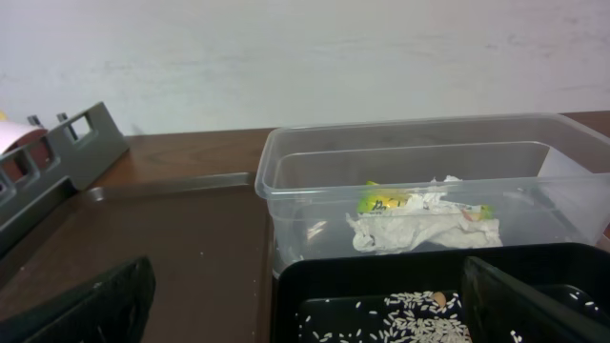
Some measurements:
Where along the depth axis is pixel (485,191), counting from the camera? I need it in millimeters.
Approximately 256 millimeters.

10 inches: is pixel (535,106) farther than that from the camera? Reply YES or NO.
YES.

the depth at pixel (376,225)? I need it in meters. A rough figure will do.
I'd estimate 0.27 meters.

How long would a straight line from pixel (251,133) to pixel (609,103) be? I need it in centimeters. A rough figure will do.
Straight line: 67 centimeters.

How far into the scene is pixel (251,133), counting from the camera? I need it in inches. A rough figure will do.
Roughly 24 inches from the viewpoint.

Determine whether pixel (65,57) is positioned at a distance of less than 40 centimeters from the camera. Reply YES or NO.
NO.

